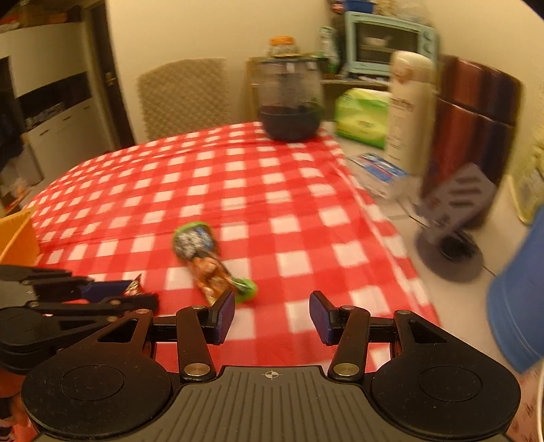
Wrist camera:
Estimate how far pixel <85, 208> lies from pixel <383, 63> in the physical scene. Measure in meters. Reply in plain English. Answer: ~1.200m
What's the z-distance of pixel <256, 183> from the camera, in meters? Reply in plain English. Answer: Depth: 0.351m.
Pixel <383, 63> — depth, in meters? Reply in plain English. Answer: Roughly 0.860m from the viewpoint.
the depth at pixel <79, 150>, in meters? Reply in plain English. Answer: It's 2.098m away.
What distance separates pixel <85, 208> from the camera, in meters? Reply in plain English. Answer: 0.360m or so.
